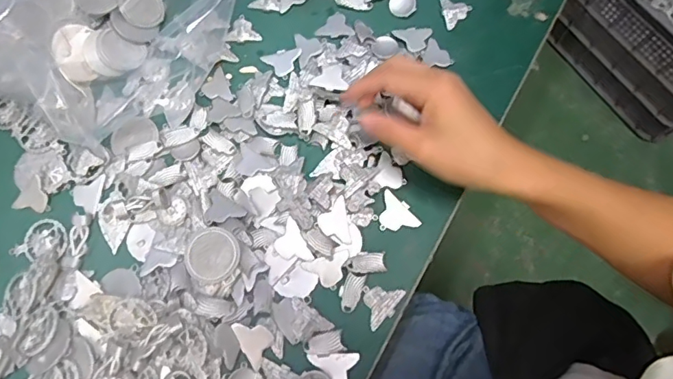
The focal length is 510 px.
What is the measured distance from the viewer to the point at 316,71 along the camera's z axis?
432 mm

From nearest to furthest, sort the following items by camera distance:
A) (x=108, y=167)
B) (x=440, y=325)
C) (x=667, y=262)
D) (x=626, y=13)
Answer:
(x=667, y=262), (x=108, y=167), (x=440, y=325), (x=626, y=13)

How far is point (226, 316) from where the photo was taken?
0.374 m

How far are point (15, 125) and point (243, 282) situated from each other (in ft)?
0.781

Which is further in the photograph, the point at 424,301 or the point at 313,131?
the point at 424,301

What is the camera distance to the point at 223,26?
446 mm

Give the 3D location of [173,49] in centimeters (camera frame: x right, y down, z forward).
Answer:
(-14.4, -12.3, 43.4)

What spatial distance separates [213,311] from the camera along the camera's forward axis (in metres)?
0.374

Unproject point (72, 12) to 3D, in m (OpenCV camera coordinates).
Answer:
(-0.226, -0.152, 0.416)

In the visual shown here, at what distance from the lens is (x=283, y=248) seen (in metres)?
0.385

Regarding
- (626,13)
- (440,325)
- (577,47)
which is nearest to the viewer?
(440,325)

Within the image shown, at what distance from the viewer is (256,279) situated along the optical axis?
1.257 ft

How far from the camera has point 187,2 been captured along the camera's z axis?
450mm

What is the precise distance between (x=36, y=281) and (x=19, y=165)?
0.100 m

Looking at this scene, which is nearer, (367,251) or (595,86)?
(367,251)

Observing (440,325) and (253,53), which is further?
(440,325)

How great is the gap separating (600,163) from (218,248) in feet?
3.542

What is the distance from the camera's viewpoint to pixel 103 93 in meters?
0.427

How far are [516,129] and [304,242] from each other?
3.334 ft

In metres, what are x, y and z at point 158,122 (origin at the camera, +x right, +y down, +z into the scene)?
(-0.152, -0.057, 0.422)

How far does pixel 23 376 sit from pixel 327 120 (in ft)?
0.945

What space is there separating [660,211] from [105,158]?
41.4 centimetres

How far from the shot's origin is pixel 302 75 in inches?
16.88
